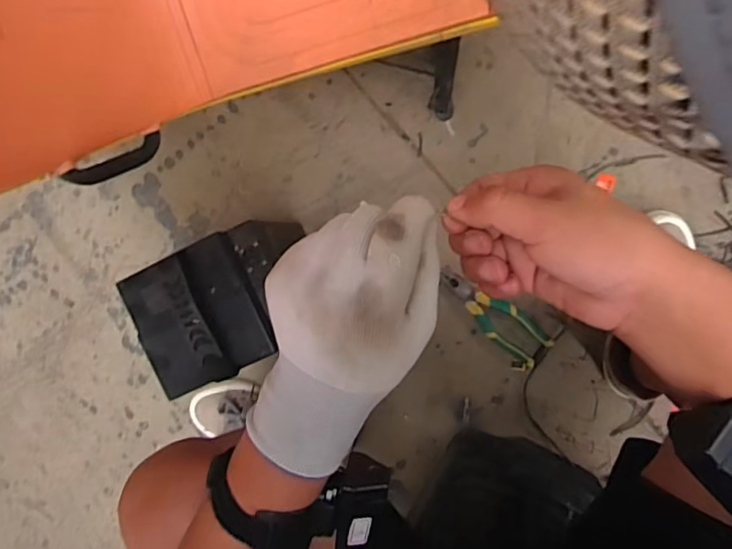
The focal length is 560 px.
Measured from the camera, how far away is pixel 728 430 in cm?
27.6

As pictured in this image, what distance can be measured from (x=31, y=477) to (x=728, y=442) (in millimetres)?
1048

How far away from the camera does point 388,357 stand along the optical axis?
0.291 m

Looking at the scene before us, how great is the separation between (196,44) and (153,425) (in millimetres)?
620

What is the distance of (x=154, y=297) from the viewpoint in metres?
0.635

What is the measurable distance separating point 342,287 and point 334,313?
0.014 metres

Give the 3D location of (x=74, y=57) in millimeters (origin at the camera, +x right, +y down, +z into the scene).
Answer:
(-268, -200, 513)

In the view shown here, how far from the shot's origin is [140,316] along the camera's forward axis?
0.649 metres

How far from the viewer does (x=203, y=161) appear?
897mm

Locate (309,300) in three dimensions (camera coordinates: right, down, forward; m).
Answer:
(-0.029, 0.013, 0.285)

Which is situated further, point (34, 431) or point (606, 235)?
point (34, 431)

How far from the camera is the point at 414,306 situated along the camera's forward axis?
305 mm

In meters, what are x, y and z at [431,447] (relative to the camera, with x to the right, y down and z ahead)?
(0.104, 0.273, 0.883)

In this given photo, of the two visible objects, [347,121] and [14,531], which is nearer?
[347,121]

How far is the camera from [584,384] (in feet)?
2.790

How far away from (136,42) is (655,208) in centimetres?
70.0

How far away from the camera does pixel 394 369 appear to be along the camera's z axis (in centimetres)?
30.1

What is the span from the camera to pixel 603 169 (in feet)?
2.694

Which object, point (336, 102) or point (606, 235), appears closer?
point (606, 235)

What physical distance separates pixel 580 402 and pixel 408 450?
275mm

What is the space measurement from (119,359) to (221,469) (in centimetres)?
67.6

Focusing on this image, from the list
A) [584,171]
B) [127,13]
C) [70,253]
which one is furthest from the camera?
[70,253]

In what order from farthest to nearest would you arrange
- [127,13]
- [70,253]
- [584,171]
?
[70,253]
[584,171]
[127,13]
